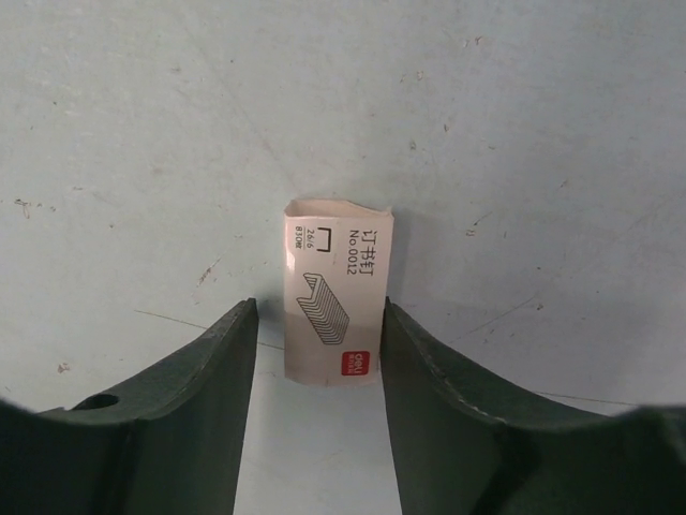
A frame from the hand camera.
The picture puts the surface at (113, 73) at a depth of 5.0 inches.
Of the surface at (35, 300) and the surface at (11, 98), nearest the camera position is the surface at (11, 98).
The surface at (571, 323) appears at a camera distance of 6.4 inches.
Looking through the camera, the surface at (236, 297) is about 6.0 inches away.
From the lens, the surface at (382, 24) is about 5.0 inches away.
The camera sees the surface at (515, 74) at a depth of 5.3 inches.
